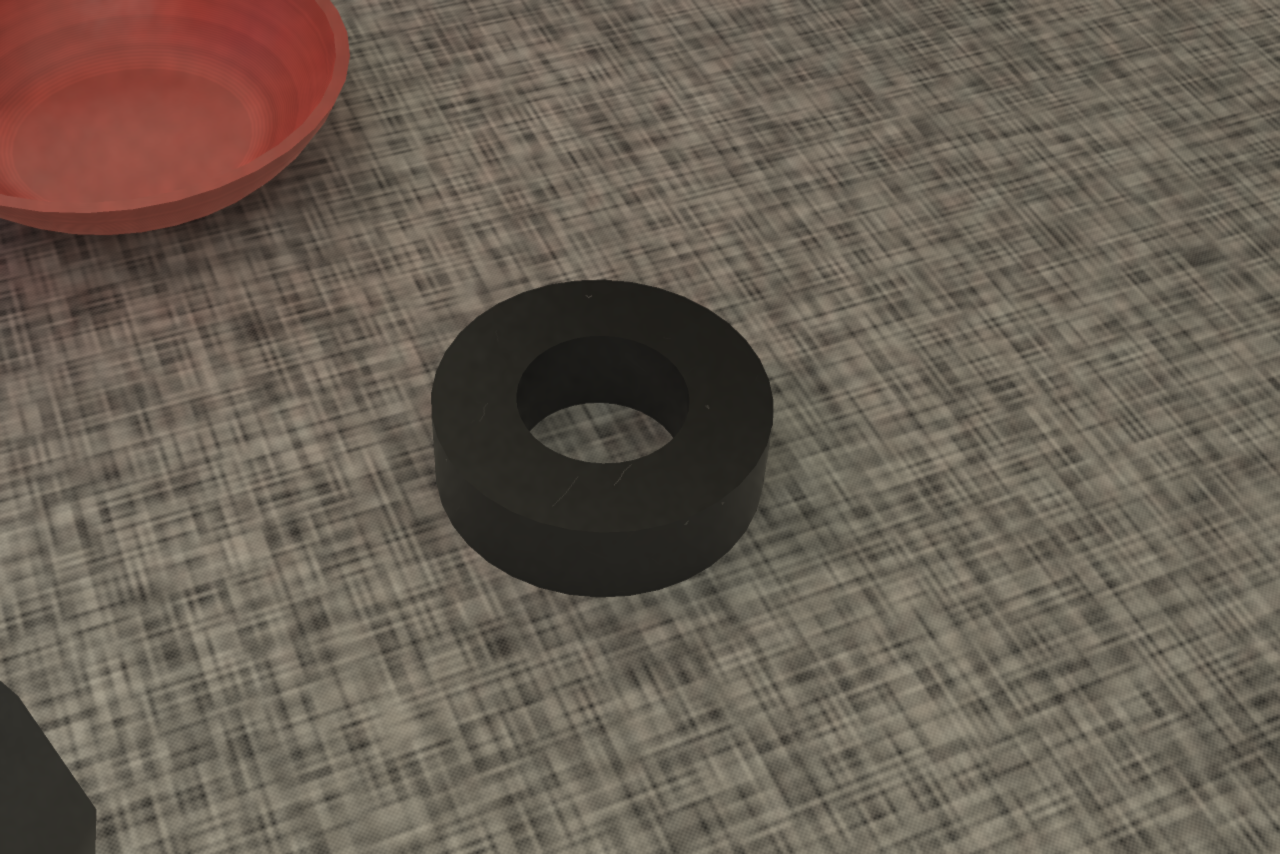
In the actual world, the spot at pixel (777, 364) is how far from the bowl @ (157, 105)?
About 15.7 centimeters apart.

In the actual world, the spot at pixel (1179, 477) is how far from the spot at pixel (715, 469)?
About 9.7 centimeters apart.

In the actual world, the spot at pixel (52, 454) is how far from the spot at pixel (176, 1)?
About 13.0 centimeters apart.

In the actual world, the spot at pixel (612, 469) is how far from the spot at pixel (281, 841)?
About 8.4 centimeters apart.

